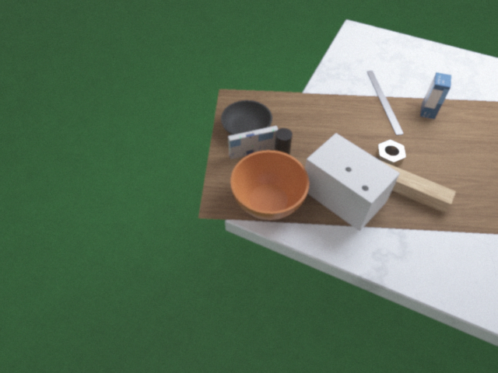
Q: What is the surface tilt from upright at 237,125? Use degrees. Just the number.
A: 89
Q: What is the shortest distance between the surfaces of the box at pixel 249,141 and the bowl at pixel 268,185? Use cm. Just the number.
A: 3.9
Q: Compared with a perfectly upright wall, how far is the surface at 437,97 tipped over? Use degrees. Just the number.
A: 0
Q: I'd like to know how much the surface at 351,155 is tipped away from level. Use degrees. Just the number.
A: 0
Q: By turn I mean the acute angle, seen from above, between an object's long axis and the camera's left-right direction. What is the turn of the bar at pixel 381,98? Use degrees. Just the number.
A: 82
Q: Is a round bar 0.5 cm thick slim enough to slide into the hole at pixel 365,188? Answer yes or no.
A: Yes.
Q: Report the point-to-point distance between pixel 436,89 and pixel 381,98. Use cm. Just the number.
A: 9.9
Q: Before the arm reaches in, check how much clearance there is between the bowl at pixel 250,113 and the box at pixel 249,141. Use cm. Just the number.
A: 0.9
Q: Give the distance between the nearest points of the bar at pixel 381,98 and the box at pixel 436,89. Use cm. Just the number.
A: 4.5
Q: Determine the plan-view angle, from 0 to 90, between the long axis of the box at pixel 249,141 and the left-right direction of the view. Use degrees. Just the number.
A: 16
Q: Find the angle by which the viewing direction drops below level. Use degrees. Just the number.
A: 54
